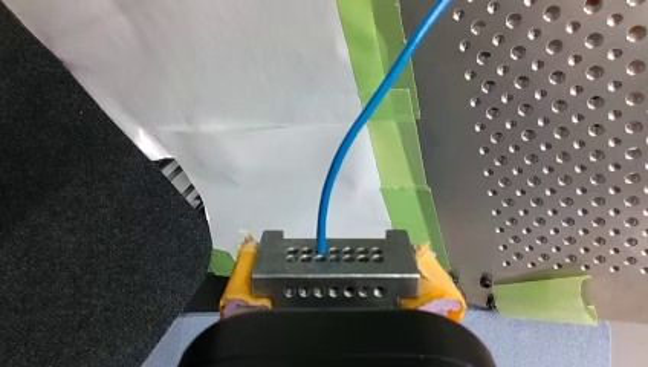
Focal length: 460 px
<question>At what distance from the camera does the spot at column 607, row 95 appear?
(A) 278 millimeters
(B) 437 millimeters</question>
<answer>A</answer>
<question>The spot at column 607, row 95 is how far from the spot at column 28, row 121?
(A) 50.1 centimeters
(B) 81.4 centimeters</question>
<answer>A</answer>
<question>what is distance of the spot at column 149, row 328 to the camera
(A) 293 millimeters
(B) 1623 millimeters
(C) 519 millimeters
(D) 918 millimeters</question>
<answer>C</answer>
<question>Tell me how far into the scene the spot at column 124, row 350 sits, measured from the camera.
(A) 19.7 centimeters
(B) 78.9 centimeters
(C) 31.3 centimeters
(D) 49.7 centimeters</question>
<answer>D</answer>
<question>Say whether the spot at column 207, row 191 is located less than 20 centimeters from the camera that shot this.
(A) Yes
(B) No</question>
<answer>B</answer>
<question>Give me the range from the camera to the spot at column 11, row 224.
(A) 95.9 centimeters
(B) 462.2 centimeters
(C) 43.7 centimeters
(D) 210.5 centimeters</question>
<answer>C</answer>
